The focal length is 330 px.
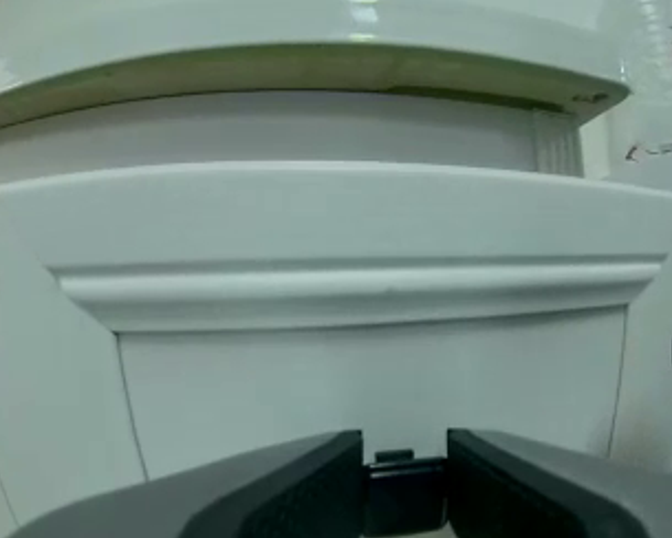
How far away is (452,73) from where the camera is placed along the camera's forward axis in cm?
19.9

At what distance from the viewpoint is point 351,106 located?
23.0 centimetres

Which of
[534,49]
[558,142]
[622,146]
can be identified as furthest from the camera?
[622,146]

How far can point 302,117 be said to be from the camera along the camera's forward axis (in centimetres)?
23.0

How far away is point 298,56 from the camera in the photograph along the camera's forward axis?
192 millimetres

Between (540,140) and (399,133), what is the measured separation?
0.392 feet

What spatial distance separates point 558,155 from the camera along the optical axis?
22.8cm

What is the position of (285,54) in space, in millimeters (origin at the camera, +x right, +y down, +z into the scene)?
(-36, -134, 190)

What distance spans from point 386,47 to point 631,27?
0.86 meters

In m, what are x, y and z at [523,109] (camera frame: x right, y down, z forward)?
(0.149, -0.133, 0.227)

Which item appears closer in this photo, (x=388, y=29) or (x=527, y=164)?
(x=388, y=29)

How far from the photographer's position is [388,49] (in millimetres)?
183

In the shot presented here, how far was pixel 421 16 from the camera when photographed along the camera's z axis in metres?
0.18

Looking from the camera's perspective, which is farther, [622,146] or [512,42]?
[622,146]

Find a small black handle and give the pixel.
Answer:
(393, 492)

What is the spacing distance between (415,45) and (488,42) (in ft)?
0.17

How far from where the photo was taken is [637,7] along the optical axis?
47.1 centimetres

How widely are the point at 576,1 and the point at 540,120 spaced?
0.93 meters
